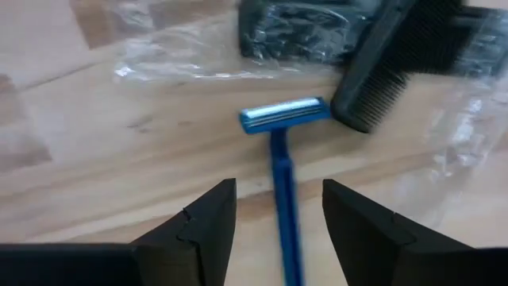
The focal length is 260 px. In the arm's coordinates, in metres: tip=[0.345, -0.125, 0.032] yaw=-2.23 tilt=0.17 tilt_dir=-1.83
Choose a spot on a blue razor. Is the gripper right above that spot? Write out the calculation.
Blue razor: at (279, 162)
Spot straight below the gripper: (271, 174)
Offset right in the picture: about 0.004 m
Offset up in the picture: about 0.007 m
Picture right, in the arm's axes = (cos(yaw), sin(yaw)) = (cos(-2.23), sin(-2.23)) = (-0.612, -0.790)
Picture up, in the arm's axes = (-sin(yaw), cos(yaw)) = (0.790, -0.612)
Move = offset right * picture right + offset up * picture up = 0.004 * (-0.612, -0.790) + 0.007 * (0.790, -0.612) = (0.003, -0.007) m
New position = tip + move = (0.345, -0.125) + (0.003, -0.007) = (0.348, -0.132) m
Length of the move = sqrt(0.003^2 + (-0.007)^2) = 0.008 m
Lined up (within 0.02 m)? 0.008 < 0.02, so yes
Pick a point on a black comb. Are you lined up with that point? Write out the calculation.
Black comb: at (390, 59)
Spot straight below the gripper: (271, 174)
Offset right in the picture: about 0.050 m
Offset up in the picture: about 0.053 m
Picture right, in the arm's axes = (cos(yaw), sin(yaw)) = (cos(-2.23), sin(-2.23)) = (-0.612, -0.790)
Picture up, in the arm's axes = (-sin(yaw), cos(yaw)) = (0.790, -0.612)
Move = offset right * picture right + offset up * picture up = 0.050 * (-0.612, -0.790) + 0.053 * (0.790, -0.612) = (0.011, -0.072) m
New position = tip + move = (0.345, -0.125) + (0.011, -0.072) = (0.356, -0.197) m
Length of the move = sqrt(0.011^2 + (-0.072)^2) = 0.073 m
Lined up (within 0.02 m)? 0.073 >= 0.02, so no
